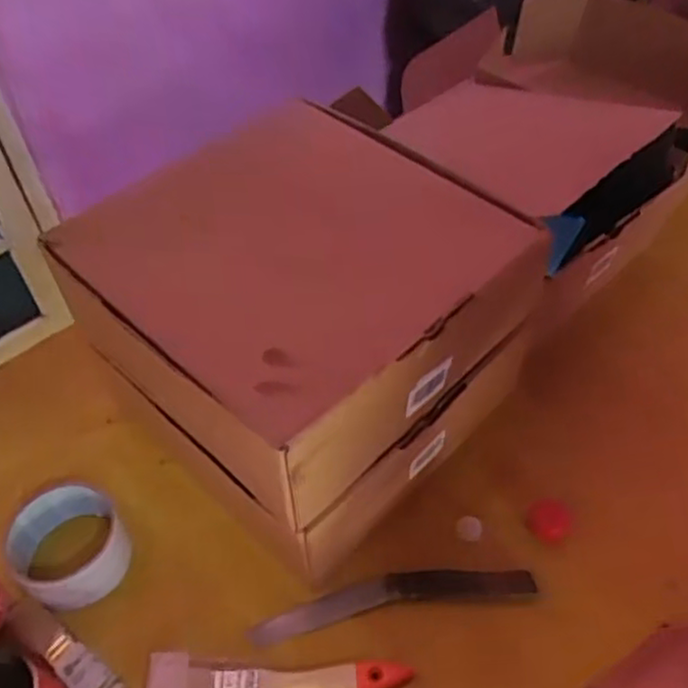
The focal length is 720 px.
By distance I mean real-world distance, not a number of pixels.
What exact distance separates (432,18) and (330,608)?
1.251 m

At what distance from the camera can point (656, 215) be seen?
77.9 cm

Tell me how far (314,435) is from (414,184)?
236mm

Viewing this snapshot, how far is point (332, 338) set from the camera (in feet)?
1.498

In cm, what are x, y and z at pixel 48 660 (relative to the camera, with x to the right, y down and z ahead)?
(-20.6, 22.1, 50.1)

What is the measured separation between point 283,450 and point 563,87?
75.7cm

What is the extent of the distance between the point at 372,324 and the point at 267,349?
0.071 m

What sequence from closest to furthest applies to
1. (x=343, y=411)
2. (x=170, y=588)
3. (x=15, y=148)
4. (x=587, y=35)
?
1. (x=343, y=411)
2. (x=170, y=588)
3. (x=587, y=35)
4. (x=15, y=148)

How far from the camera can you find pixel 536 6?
89.0 cm

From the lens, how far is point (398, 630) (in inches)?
19.92

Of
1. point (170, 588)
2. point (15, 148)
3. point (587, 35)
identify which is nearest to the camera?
point (170, 588)

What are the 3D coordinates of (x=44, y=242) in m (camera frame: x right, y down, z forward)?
(-0.208, -0.071, 0.498)

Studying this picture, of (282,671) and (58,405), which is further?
(58,405)

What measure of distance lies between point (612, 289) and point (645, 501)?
0.765 ft

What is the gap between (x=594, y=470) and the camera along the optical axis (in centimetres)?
58.7

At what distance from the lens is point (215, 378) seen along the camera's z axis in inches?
16.81

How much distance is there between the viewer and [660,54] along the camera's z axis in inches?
35.95

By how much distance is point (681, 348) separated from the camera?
2.169 feet

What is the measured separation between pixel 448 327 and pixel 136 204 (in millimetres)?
255

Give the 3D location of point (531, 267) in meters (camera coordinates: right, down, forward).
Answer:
(0.131, -0.053, 0.501)

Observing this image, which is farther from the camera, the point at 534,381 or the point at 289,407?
the point at 534,381

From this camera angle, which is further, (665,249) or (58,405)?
(665,249)

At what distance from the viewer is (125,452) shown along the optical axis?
625 millimetres
